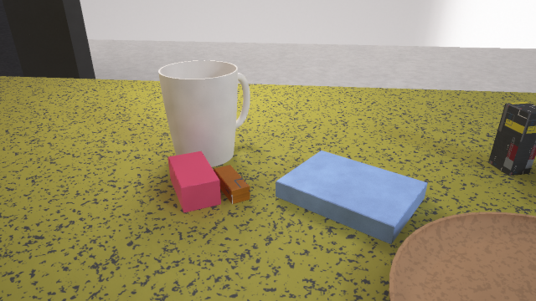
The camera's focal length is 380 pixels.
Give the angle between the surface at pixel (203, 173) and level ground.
Roughly 0°
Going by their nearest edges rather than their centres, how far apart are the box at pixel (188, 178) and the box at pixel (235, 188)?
Roughly 7 mm
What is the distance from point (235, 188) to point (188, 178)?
Roughly 50 mm
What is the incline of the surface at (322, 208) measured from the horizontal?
Roughly 90°
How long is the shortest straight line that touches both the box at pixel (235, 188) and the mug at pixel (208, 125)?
Roughly 33 mm
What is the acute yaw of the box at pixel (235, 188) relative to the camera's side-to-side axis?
Roughly 63°
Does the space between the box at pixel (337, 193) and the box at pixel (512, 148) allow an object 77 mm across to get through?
Yes
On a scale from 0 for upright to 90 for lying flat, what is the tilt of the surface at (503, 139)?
Roughly 0°
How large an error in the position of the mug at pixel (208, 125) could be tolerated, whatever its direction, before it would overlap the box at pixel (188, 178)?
Roughly 11 mm
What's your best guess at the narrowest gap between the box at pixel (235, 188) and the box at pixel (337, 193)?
Roughly 28 mm
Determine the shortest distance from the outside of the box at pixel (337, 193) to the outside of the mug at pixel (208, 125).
Roughly 96 mm
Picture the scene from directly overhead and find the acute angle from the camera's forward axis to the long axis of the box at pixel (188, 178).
Roughly 23°
